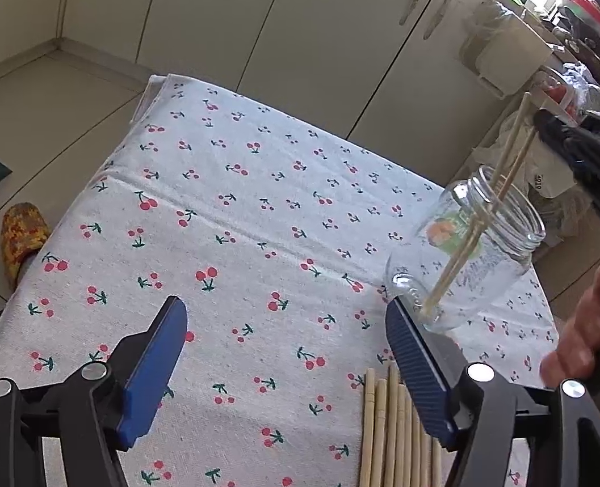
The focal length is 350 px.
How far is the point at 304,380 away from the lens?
192mm

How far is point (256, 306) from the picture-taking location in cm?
21.0

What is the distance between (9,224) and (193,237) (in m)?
0.51

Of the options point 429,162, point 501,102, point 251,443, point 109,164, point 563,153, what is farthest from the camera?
point 429,162

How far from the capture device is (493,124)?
2.753ft

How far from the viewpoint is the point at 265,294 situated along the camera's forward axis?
0.22 meters

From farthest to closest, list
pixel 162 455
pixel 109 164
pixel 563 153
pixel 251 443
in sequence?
1. pixel 109 164
2. pixel 563 153
3. pixel 251 443
4. pixel 162 455

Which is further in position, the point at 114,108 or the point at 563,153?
the point at 114,108

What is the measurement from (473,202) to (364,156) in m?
0.21

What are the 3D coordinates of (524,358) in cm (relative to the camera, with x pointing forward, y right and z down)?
(29.0, 22.8, 12.2)

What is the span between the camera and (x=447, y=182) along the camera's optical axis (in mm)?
1056

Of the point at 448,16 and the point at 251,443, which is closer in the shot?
the point at 251,443

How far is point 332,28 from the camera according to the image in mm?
809

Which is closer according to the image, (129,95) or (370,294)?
(370,294)

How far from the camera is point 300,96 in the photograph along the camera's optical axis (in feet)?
3.19

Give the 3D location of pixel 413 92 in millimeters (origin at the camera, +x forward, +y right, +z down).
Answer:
(888, 327, -421)

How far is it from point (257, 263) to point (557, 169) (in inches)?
33.13

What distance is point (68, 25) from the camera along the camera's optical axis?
33.93 inches

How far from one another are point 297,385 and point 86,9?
4.218 feet

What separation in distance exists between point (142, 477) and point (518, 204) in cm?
27.4

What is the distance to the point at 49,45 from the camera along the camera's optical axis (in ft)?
2.85

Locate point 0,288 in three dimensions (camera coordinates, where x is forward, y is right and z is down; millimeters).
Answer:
(470, -551, 100)

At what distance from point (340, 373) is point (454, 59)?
2.998 ft
